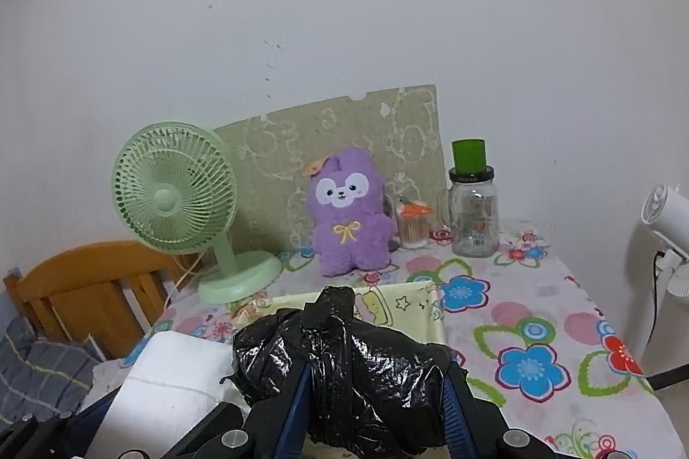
(1) If the image were flipped horizontally, which would be further left, the purple plush toy or the green desk fan?
Solution: The purple plush toy
(2) To bring the green desk fan horizontally closer to the purple plush toy, is moving it rightward in the image the wrong way?
Solution: No
